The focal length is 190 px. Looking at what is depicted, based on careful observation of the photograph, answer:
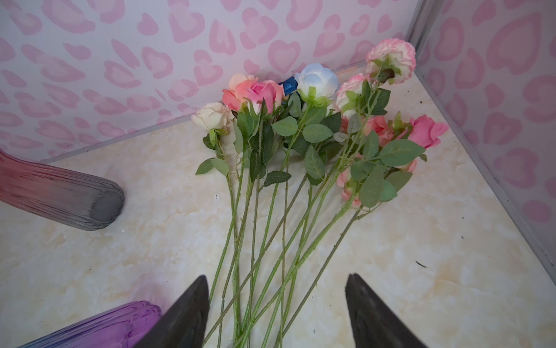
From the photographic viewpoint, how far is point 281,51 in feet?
1.408

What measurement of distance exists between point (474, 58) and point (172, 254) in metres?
0.643

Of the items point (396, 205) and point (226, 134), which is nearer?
point (396, 205)

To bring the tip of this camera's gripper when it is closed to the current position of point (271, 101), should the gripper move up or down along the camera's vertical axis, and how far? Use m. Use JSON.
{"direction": "up", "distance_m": 0.166}

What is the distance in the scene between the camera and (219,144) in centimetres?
41.7

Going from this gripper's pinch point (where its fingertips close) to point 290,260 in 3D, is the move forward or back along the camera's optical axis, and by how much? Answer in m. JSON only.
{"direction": "forward", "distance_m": 0.229}

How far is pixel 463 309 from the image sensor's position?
258mm

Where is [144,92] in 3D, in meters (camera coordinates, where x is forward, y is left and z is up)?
(0.455, 0.307, 0.181)

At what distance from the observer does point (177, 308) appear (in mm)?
72

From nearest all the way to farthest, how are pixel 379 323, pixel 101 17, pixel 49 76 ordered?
pixel 379 323
pixel 101 17
pixel 49 76

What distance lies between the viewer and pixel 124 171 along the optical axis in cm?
47.2

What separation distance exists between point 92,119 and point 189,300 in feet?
2.040

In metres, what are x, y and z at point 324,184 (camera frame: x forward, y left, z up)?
(0.334, -0.084, -0.015)

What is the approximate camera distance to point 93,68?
15.52 inches

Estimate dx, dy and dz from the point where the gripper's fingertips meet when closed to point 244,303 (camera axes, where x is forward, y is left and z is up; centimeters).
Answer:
(21.8, 4.9, -14.2)

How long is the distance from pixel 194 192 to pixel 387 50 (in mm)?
423

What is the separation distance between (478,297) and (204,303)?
36.2 cm

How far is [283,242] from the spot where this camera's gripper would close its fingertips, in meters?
0.217

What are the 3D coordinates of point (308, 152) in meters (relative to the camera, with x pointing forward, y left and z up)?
(0.319, -0.053, 0.035)

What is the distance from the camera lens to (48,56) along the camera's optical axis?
0.365m

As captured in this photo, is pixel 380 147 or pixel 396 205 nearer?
pixel 380 147

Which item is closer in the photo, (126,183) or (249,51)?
(249,51)

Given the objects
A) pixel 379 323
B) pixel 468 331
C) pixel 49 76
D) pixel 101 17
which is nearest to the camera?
pixel 379 323

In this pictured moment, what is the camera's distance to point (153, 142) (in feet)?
1.609

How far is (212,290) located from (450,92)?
59.1 centimetres

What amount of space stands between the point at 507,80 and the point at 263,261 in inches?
18.75

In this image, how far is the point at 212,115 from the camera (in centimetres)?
40.7
